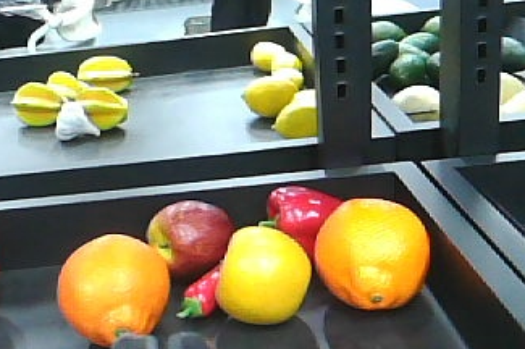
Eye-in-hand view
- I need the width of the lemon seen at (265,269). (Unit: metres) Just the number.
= 0.071
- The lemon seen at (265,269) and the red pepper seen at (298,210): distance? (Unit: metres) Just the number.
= 0.120
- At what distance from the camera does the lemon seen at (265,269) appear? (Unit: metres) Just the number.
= 0.633
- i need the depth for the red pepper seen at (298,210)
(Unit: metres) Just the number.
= 0.735
